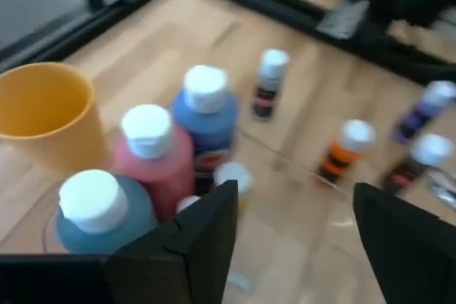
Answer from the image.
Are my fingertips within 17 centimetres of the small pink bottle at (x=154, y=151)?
Yes.
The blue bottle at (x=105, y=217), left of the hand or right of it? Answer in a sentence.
To grasp the blue bottle at (x=105, y=217), the jaws have to slide left.
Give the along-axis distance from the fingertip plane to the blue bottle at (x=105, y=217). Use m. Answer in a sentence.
In the gripper's forward direction, the gap from the tips to the blue bottle at (x=105, y=217) measures 0.027 metres.
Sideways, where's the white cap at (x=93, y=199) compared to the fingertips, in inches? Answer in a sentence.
The side-to-side move that centers the gripper on the white cap at (x=93, y=199) is 3.8 inches to the left.
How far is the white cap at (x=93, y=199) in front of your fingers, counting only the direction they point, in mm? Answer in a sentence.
The gripper's remaining advance to be level with the white cap at (x=93, y=199) is 28 millimetres.
